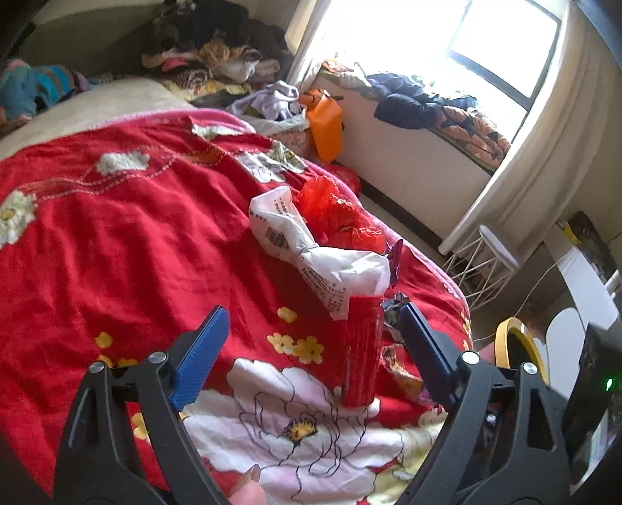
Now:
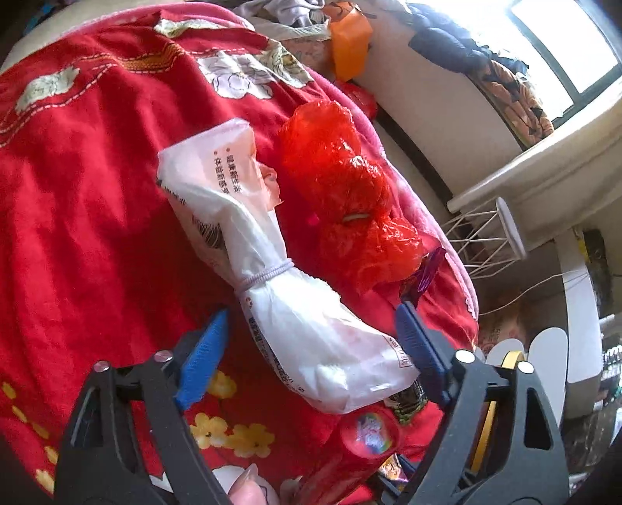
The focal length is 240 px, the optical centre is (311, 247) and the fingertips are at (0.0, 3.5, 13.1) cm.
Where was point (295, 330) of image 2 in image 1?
[325, 260]
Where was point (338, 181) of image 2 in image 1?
[333, 213]
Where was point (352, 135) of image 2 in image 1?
[334, 191]
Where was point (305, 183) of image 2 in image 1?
[317, 217]
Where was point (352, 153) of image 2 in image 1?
[337, 198]
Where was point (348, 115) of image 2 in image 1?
[332, 181]
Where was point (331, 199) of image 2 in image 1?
[331, 222]
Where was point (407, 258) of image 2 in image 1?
[375, 241]
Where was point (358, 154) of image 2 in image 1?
[340, 198]
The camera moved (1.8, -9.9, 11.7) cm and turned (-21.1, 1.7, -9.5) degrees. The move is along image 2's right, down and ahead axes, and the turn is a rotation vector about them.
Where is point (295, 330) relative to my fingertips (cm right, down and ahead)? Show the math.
Same point in image 1: (325, 260)
Lens distortion: small
Without the rotation = (325, 260) rotated by (21.1, -1.7, 9.5) degrees = (323, 171)
Parallax in y = 171 − 330 = -159 px
Pixels from centre = 171 − 247 = -76 px
Depth = (focal length × move down − pixels from centre × move ahead) ÷ parallax = (240 × (-9.9) − (-76) × 11.7) ÷ (-159) = (-2376 − (-889.2)) ÷ (-159) = -1486.8 ÷ (-159) = 9.4 cm
Right of the camera ≈ -0.7 cm
Down from the camera ≈ 3.4 cm
Offset = (right, down, depth) − fingertips = (-0.7, 3.4, 9.4) − (0.0, 3.5, 13.1) = (-0.7, -0.1, -3.7) cm
Would closing now pinch that exact spot? maybe
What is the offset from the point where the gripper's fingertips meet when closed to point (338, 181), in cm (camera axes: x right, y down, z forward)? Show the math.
Same point in image 1: (333, 213)
Lens distortion: small
Without the rotation = (333, 213) rotated by (21.1, -1.7, 9.5) degrees = (342, 118)
Parallax in y = 118 − 181 = -63 px
Pixels from centre = 118 − 247 = -129 px
Depth = (focal length × move down − pixels from centre × move ahead) ÷ parallax = (240 × (-9.9) − (-129) × 11.7) ÷ (-63) = (-2376 − (-1509.3)) ÷ (-63) = -866.7 ÷ (-63) = 13.8 cm
Right of the camera = (x − centre x) × depth ÷ focal length = (338 − 311) × 13.8 ÷ 240 = 1.6 cm
Down from the camera = (y − centre y) × depth ÷ focal length = (181 − 247) × 13.8 ÷ 240 = -3.8 cm
Offset = (right, down, depth) − fingertips = (1.6, -3.8, 13.8) − (0.0, 3.5, 13.1) = (1.6, -7.3, 0.7) cm
Would closing now pinch that exact spot? no
